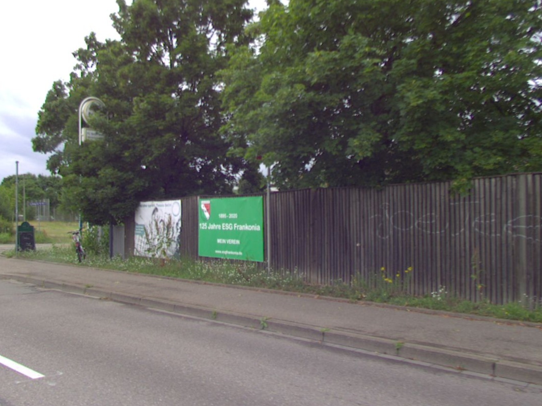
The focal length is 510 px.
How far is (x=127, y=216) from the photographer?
1547cm

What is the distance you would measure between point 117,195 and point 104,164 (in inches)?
48.4

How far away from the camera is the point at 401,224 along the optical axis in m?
9.24

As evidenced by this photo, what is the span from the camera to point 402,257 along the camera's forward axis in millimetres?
9248

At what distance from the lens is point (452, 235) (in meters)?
8.61

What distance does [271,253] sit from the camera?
37.9 feet

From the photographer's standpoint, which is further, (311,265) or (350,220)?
(311,265)

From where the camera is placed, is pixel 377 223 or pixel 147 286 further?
pixel 147 286

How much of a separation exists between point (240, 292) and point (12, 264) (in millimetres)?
10970

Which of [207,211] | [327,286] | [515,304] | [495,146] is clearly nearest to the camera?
[515,304]

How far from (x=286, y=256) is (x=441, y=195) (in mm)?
3706

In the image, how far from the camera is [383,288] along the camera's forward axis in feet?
30.2

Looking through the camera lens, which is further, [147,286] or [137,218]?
[137,218]

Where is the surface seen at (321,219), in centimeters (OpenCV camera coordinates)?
(102, 34, 1060)

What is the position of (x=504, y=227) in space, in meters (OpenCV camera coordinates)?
(3.47, 0.37, 8.03)

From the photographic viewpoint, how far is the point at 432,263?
8.85m

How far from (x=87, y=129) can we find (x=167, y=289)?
8175 mm

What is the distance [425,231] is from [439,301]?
141 cm

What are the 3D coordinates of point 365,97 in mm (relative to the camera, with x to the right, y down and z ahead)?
(1634, -1789, 9156)

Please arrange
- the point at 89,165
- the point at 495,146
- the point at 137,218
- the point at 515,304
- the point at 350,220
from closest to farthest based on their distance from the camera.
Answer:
1. the point at 515,304
2. the point at 495,146
3. the point at 350,220
4. the point at 137,218
5. the point at 89,165

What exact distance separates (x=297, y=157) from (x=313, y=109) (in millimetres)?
952

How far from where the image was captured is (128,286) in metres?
10.8

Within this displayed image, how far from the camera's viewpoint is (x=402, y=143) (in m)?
8.76
